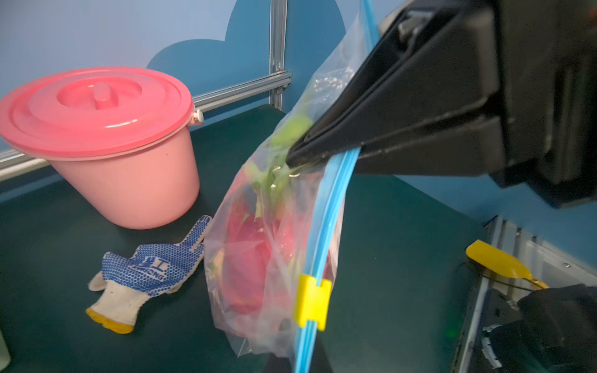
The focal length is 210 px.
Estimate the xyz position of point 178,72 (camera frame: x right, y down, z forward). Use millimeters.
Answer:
(-280, -281, 500)

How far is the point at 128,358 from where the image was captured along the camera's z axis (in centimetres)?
25.3

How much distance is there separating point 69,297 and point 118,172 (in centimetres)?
18.1

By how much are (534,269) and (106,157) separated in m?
0.69

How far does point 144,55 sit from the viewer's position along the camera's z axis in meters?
0.43

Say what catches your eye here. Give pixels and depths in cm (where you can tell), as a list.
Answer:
- blue-dotted work glove [144, 271]: 29.3 cm
- dragon fruit [248, 258]

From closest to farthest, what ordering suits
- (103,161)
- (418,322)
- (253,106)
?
(103,161) < (418,322) < (253,106)

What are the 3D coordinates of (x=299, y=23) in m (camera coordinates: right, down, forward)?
(0.011, -0.448, 0.573)

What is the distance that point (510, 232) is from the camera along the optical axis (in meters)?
0.43

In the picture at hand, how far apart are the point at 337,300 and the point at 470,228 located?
1.152ft

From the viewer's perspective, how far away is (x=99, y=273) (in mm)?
302

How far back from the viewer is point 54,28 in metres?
0.34

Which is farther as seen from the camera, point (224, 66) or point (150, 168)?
point (224, 66)

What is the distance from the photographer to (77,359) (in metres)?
0.25

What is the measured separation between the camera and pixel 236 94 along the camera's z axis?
590 millimetres

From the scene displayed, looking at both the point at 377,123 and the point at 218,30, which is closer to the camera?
the point at 377,123

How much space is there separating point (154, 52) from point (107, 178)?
33.0 cm

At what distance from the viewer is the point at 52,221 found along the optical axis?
34.7cm
